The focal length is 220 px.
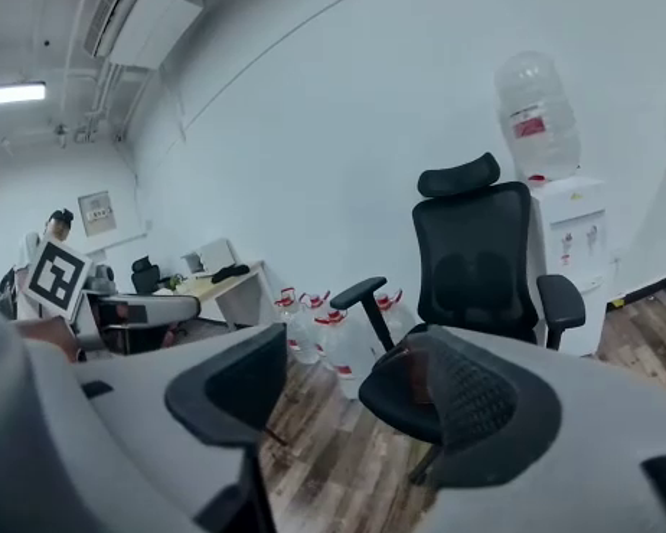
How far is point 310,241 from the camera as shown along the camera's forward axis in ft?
4.733

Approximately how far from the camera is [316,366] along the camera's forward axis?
1.554m

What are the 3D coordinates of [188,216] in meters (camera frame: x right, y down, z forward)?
(-1.592, -0.482, 2.119)

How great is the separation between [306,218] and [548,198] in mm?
1274

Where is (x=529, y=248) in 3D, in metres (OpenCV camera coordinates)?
(0.762, -0.036, 0.656)

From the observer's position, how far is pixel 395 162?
980 millimetres

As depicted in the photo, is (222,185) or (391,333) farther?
(222,185)

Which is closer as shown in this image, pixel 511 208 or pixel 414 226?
pixel 511 208

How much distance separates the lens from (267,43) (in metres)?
0.970

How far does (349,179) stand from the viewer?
1.133 meters

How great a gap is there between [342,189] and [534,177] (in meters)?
0.954

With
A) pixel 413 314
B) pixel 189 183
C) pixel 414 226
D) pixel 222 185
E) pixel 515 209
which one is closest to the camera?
pixel 515 209

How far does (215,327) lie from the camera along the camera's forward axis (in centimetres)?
278.3

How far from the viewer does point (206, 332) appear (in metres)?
2.727

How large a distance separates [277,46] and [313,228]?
1.255 meters

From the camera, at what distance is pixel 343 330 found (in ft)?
3.690

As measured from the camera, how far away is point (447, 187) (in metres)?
0.822

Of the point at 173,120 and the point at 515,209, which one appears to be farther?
the point at 173,120

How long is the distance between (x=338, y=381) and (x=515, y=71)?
1.833 metres

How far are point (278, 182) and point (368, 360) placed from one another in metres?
1.227

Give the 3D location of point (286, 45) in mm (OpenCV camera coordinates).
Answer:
(-338, -1362, 926)

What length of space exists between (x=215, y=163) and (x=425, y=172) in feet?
5.512

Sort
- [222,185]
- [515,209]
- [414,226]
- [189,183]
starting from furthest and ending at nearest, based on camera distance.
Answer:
[189,183] > [222,185] > [414,226] > [515,209]
